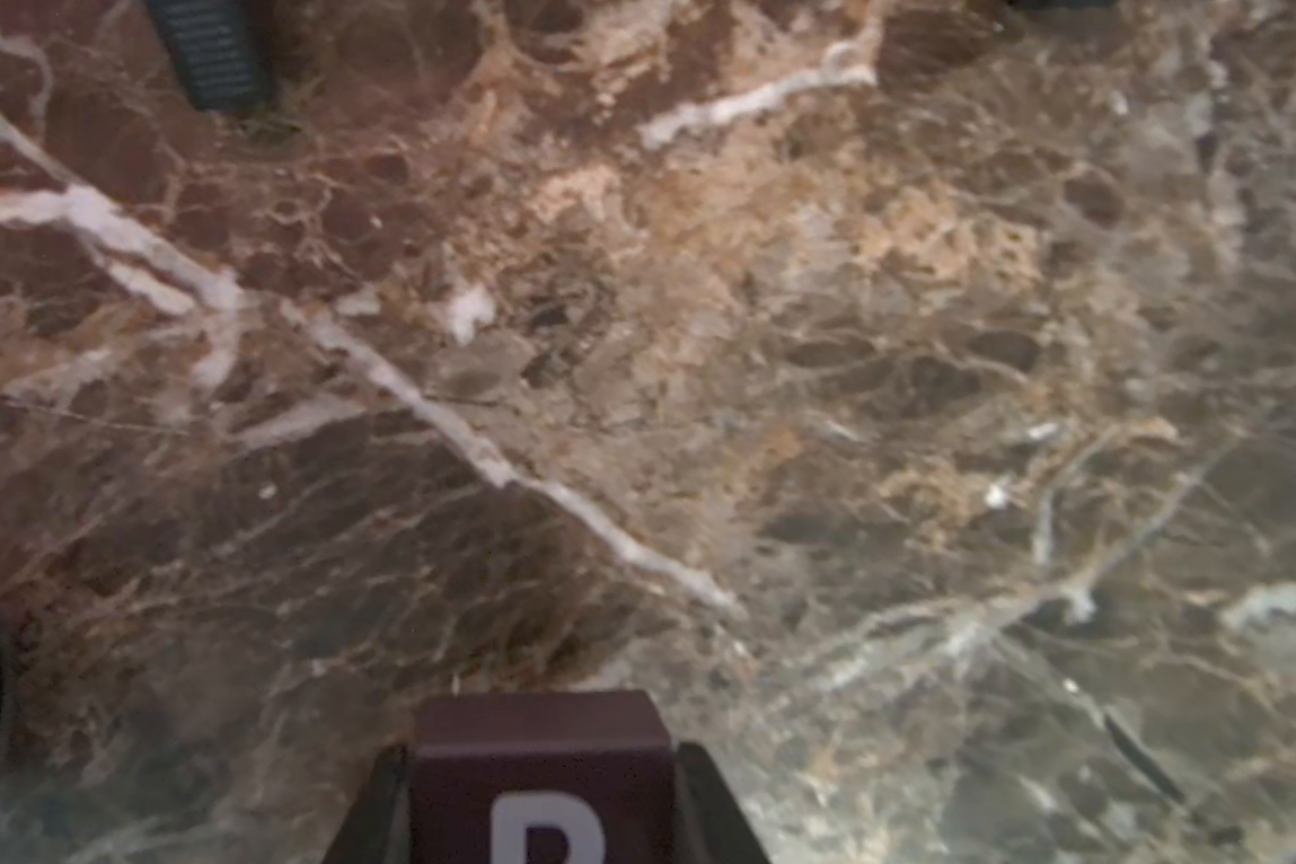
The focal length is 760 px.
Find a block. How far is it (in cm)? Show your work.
Location: (541, 777)
Edge pixels: (412, 856), (672, 852)
Apparent size = √((672 - 412)² + (856 - 852)²) = 260 px
Actual size ≈ 2.7 cm
Depth = focal length × actual size / apparent size = 760 × 2.7 / 260 = 7.9 cm
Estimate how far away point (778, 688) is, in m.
0.12
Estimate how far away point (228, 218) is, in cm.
12.5
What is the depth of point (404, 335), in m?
0.12
